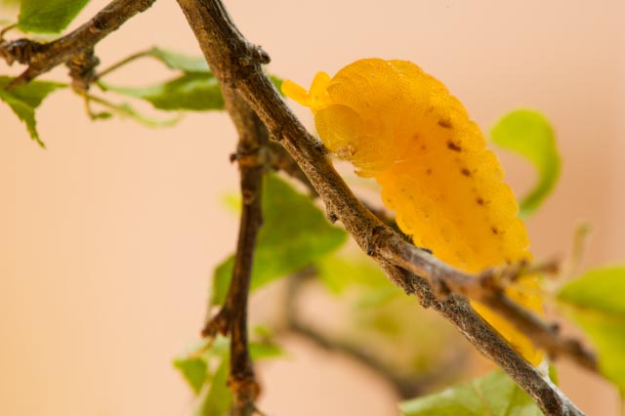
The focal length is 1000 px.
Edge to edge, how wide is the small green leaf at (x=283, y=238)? Roughly 0.007 metres.
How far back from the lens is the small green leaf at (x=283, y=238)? The small green leaf at (x=283, y=238) sits about 0.084 metres away.
